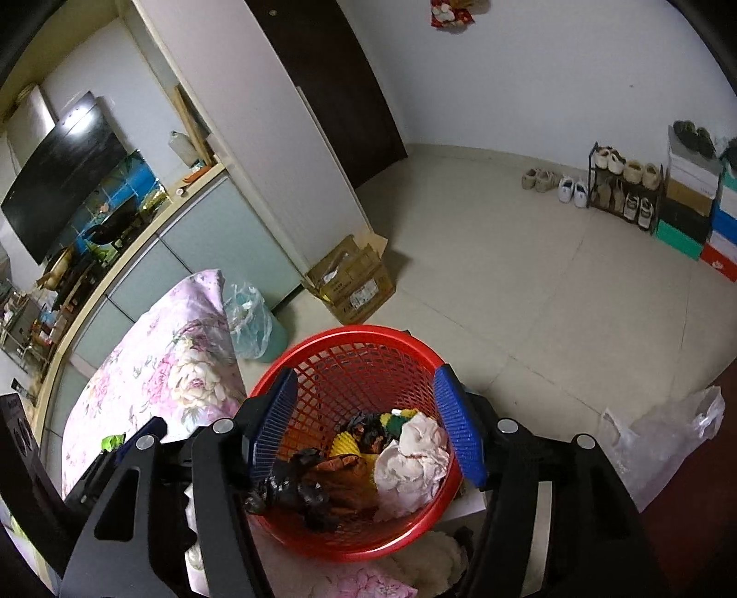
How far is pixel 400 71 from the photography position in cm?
148.6

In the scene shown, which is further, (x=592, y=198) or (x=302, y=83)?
(x=302, y=83)

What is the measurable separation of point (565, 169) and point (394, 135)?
53.29 inches

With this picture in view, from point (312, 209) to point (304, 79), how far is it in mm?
1231

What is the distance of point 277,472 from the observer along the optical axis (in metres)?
0.18

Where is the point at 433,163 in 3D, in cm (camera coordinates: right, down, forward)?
(49.5, -102.2, 186.7)

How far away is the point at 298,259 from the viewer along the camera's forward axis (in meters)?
1.14

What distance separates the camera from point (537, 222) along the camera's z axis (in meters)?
1.12

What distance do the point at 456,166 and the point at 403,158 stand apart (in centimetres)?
58.2

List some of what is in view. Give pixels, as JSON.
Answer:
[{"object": "white net", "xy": [410, 465]}]

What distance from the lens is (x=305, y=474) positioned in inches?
7.83

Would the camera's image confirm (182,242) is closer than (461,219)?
Yes

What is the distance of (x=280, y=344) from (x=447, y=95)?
179.8cm

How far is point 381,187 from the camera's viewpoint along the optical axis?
1886 mm

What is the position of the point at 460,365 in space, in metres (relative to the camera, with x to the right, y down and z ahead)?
(0.311, 0.206, 0.883)

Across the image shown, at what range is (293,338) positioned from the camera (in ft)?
4.12

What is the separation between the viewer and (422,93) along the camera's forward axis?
1544 millimetres

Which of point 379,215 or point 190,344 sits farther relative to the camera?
point 379,215
